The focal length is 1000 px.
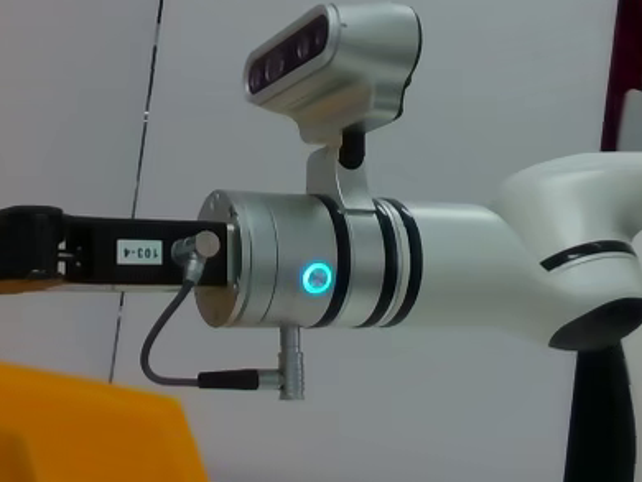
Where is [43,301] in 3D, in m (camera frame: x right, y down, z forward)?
(-0.217, 0.048, 0.779)

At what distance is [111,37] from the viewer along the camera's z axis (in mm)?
824

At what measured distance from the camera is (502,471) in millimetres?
829

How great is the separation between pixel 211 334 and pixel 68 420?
1.108 ft

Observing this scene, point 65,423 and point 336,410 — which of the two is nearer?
point 65,423

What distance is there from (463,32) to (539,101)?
0.281ft

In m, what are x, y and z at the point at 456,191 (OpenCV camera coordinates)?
(0.113, -0.041, 0.840)

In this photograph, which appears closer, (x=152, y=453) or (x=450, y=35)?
(x=152, y=453)

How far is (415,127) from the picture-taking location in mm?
848

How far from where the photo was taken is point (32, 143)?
0.73 metres

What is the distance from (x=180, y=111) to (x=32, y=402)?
15.66 inches

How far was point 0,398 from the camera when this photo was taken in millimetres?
553

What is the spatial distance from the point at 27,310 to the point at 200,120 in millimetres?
233

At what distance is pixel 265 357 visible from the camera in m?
0.87

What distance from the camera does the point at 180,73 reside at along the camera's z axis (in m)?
0.89

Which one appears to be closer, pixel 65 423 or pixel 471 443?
pixel 65 423

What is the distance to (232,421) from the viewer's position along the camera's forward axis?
87.1 cm

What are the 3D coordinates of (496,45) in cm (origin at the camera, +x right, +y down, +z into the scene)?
(14.6, -16.3, 83.8)

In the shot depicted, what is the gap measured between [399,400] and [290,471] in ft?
0.37

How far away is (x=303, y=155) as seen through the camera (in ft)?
2.84

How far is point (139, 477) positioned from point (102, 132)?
37.9cm
